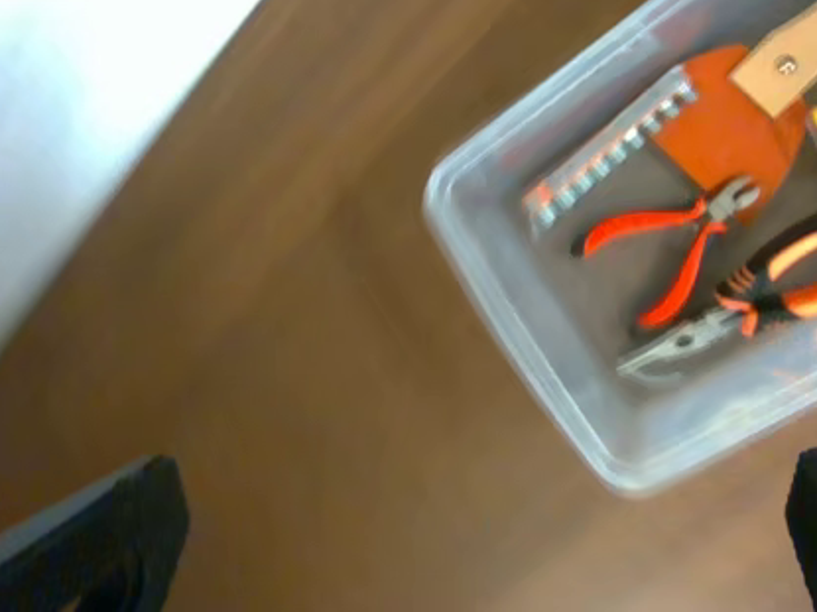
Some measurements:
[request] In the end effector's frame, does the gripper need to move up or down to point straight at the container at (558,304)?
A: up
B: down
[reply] B
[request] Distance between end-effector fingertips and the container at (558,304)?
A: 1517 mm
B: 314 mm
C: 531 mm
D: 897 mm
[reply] B
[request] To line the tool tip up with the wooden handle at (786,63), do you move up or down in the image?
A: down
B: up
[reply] B
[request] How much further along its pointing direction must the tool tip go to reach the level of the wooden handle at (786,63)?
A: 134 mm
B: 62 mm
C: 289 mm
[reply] C
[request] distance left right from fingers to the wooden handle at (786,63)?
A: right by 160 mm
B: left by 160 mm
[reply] A
